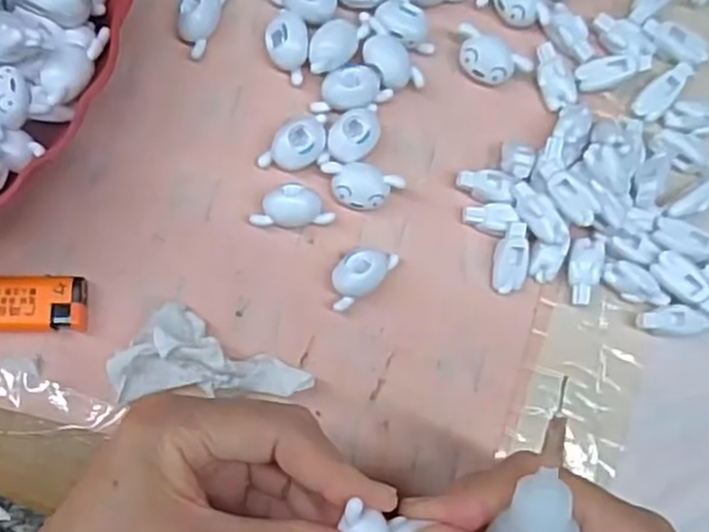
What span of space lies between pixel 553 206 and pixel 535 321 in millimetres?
48

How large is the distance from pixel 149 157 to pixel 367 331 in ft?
0.400

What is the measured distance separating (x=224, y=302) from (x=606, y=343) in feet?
0.529

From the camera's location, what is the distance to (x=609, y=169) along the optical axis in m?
0.316

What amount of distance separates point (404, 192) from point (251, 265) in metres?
0.073

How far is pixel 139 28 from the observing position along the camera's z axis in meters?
0.328

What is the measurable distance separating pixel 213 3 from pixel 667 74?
19.6 cm

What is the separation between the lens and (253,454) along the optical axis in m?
0.219

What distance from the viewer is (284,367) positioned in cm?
28.8

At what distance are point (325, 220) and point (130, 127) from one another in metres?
0.097

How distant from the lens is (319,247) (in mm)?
314

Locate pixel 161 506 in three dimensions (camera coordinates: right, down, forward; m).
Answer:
(-0.060, 0.074, 0.210)

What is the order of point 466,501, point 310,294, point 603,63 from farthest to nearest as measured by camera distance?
point 603,63, point 310,294, point 466,501

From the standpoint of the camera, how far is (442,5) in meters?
0.346

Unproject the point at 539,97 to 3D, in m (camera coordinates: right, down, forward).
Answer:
(0.077, -0.071, 0.342)

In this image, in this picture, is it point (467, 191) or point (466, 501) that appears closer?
point (466, 501)

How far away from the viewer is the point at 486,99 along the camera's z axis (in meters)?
0.341

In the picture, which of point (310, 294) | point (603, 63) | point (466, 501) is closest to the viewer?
point (466, 501)

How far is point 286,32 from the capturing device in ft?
1.038

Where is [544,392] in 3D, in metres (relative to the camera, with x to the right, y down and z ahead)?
(0.076, 0.054, 0.312)

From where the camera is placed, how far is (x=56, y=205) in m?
0.303

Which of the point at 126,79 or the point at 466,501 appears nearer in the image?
the point at 466,501
